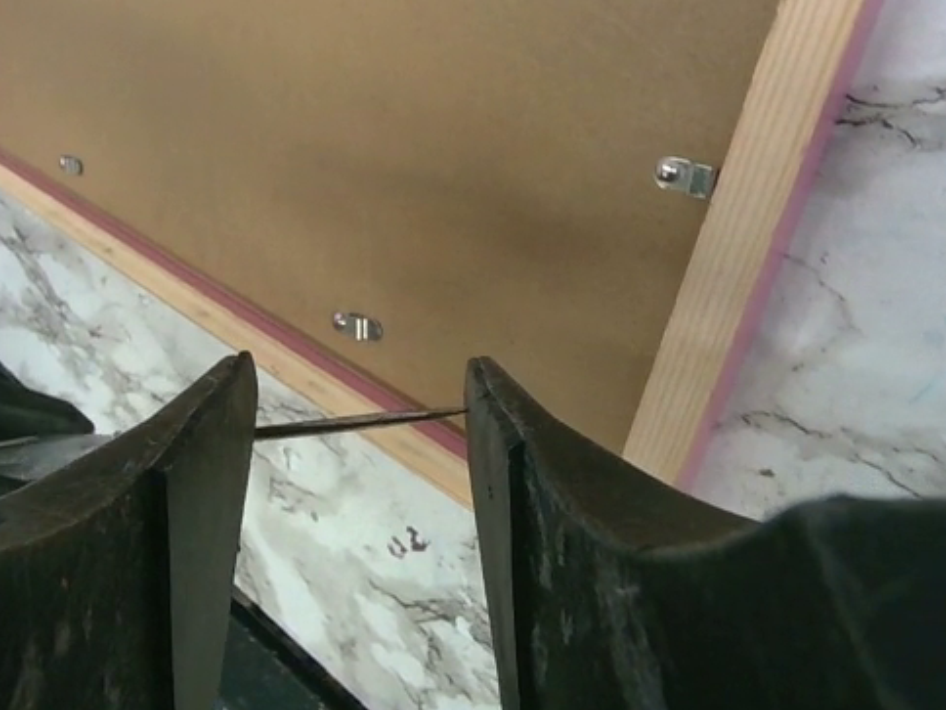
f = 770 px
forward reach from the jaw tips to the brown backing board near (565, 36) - 9.2cm
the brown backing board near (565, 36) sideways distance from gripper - right: 5.2cm
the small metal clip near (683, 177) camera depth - 18.4cm
